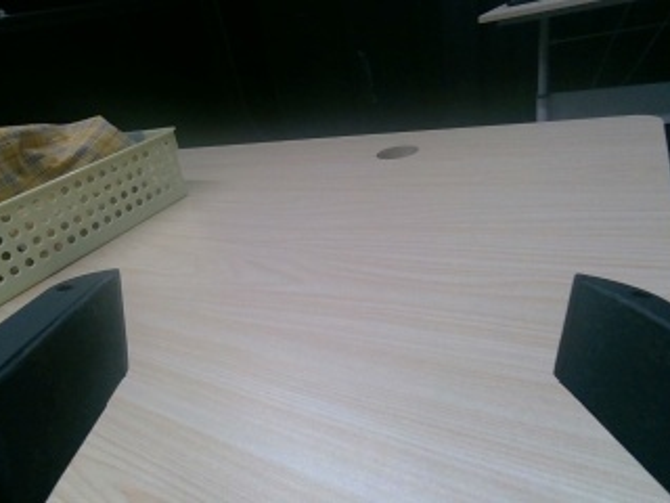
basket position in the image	(x=30, y=229)
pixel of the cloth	(x=30, y=151)
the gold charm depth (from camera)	can't see any gold charm
